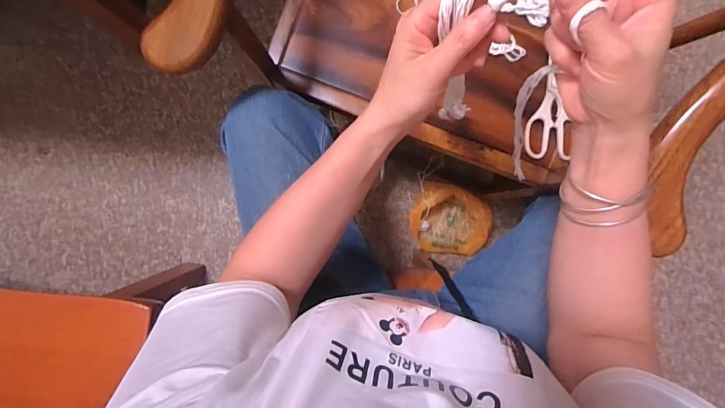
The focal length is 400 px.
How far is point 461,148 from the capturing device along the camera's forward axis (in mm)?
649

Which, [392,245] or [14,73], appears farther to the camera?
[14,73]

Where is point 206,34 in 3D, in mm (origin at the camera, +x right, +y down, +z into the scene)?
(-167, -182, 431)

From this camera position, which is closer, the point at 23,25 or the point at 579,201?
the point at 579,201

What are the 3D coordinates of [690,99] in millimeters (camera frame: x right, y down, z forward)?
(320, -102, 391)

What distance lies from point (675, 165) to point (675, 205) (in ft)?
0.141

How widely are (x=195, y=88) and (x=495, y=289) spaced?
988 mm

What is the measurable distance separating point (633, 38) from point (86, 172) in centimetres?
138.0

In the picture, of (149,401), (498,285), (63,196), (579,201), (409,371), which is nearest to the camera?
(149,401)

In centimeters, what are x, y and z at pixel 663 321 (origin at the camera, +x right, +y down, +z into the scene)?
(79.6, 30.9, 105.8)

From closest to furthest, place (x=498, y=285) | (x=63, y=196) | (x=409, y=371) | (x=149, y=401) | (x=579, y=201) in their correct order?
(x=149, y=401), (x=409, y=371), (x=579, y=201), (x=498, y=285), (x=63, y=196)

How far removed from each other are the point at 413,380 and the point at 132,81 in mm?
1248

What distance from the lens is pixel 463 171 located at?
3.298 feet

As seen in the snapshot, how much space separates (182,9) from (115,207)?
0.957 m

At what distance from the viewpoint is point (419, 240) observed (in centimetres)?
108.1

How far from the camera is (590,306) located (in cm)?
34.8

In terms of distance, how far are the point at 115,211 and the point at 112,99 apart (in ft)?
1.095

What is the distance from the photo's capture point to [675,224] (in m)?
0.417

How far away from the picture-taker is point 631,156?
293 millimetres

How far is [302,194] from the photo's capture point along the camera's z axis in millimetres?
357

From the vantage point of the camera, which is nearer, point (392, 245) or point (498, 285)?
point (498, 285)

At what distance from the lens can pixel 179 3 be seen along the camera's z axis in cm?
41.9

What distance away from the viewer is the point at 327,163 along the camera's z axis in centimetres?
35.1
